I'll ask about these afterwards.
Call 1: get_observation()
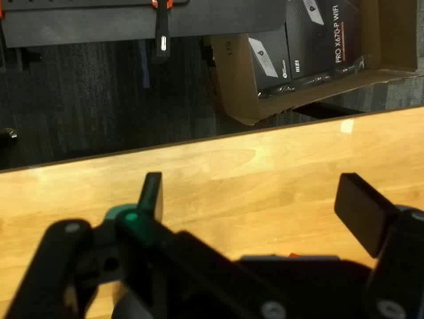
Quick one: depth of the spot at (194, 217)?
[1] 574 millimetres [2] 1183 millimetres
1
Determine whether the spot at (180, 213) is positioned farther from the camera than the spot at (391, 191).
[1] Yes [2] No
2
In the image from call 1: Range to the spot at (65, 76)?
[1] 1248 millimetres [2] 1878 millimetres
1
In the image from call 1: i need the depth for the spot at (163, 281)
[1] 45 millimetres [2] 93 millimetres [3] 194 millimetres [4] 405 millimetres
2
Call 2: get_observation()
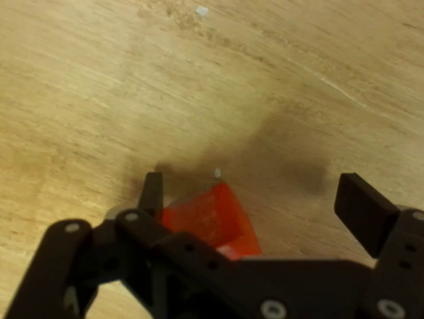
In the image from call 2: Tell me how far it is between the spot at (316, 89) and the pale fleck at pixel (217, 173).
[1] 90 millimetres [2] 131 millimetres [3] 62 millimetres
3
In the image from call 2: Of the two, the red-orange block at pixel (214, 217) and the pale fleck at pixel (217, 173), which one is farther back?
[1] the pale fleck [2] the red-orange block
1
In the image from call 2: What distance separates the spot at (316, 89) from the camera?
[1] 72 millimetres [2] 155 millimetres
2
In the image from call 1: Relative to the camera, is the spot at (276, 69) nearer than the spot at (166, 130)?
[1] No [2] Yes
2
